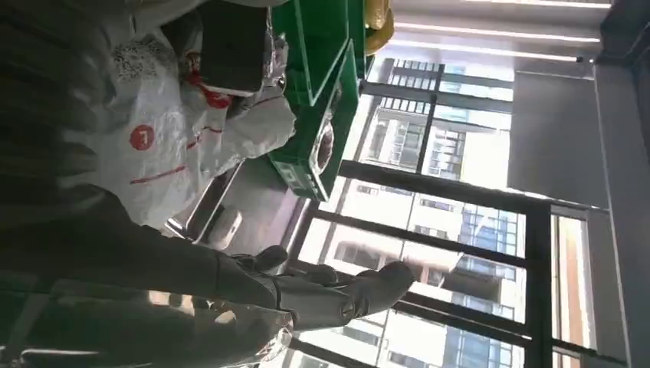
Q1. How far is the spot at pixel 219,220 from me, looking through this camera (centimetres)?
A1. 62.8cm

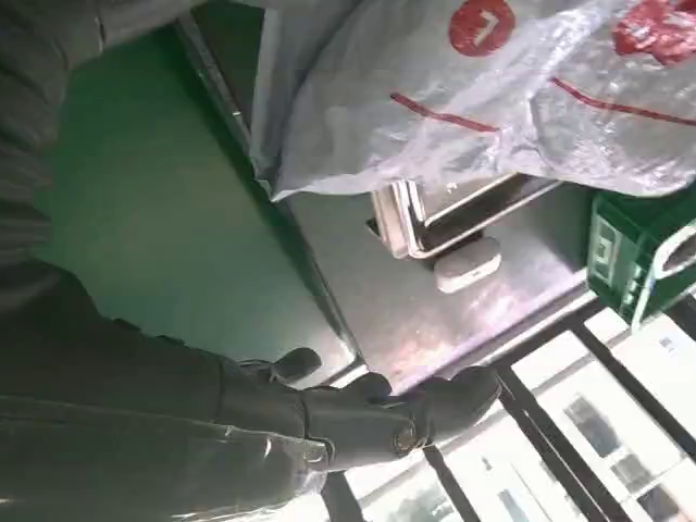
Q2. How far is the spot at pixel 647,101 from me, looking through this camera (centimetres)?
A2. 27.5cm

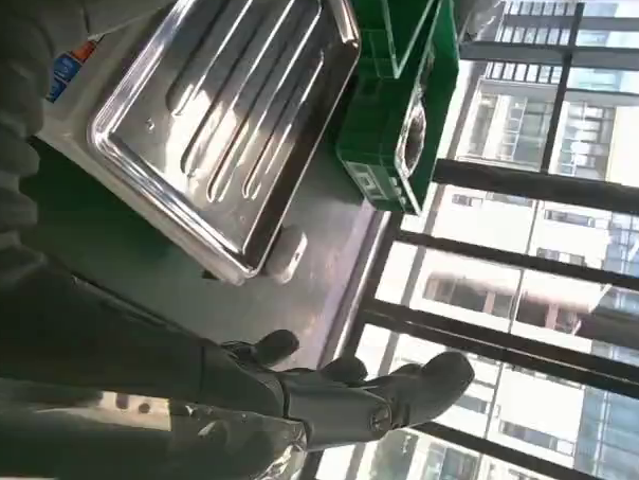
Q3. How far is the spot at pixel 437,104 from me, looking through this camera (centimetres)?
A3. 97.1cm

